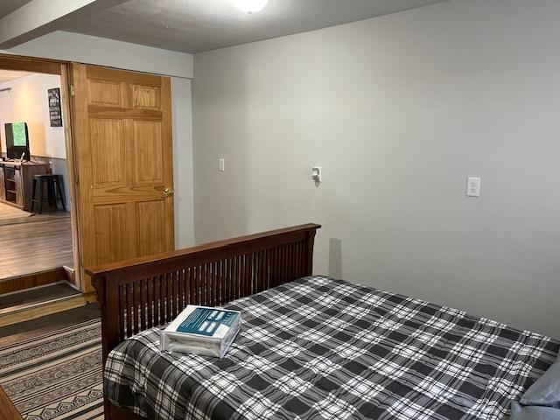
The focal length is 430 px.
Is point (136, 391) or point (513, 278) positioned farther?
point (513, 278)

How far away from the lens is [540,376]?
1536 millimetres

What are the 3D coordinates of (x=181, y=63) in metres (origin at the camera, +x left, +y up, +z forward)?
(0.96, 1.43, 4.20)

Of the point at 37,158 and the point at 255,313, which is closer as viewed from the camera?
the point at 255,313

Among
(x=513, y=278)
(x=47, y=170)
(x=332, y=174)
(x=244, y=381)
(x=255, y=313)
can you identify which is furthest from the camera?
(x=47, y=170)

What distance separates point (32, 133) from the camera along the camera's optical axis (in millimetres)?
7637

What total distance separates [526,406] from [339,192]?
6.88 ft

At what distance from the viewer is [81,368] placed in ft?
8.66

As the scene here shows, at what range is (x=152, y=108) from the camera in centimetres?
407

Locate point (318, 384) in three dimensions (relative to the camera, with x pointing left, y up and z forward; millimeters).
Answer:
(-133, -608, 1501)

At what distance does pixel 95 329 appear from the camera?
3.17 metres

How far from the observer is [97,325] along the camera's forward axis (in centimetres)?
323

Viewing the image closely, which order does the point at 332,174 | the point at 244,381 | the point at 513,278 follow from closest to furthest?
the point at 244,381
the point at 513,278
the point at 332,174

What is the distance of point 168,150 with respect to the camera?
4215mm

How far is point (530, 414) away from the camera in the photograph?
122 centimetres

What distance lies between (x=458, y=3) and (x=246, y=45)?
1.83 metres

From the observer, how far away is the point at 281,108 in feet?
11.6

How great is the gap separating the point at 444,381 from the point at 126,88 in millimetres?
3494

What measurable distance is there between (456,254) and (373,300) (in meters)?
0.78

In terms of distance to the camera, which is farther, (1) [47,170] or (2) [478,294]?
(1) [47,170]

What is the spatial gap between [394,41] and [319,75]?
624 millimetres

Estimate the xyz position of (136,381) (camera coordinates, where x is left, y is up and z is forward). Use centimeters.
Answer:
(57, -68, 169)

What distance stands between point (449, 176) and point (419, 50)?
2.67 ft
